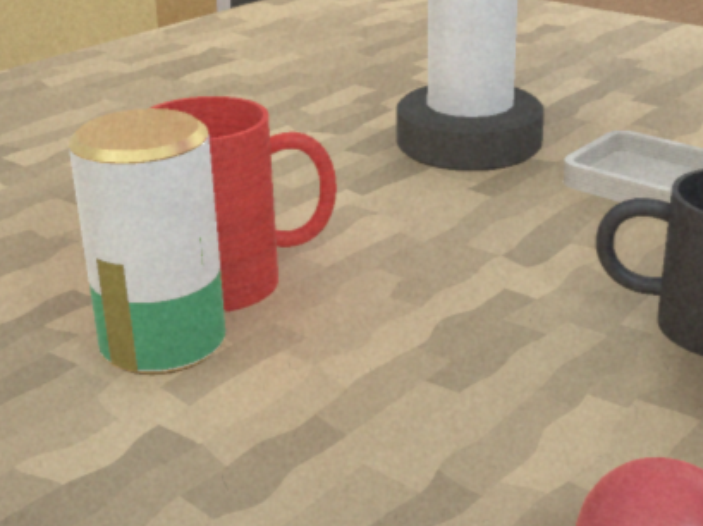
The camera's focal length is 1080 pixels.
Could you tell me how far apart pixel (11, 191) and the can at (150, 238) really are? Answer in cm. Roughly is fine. 29
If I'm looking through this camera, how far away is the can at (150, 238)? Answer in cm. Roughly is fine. 51
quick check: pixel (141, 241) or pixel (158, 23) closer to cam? pixel (141, 241)
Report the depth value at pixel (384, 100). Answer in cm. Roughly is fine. 92
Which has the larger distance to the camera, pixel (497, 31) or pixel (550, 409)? pixel (497, 31)
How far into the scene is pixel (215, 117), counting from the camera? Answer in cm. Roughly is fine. 62
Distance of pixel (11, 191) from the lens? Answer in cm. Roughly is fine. 77
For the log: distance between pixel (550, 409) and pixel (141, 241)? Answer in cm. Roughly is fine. 21
